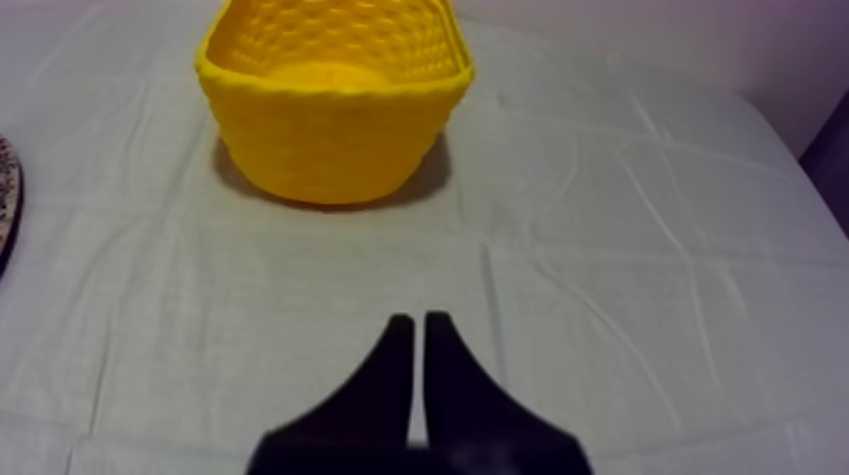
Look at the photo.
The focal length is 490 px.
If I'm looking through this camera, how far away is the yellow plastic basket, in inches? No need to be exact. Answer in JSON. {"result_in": 10}
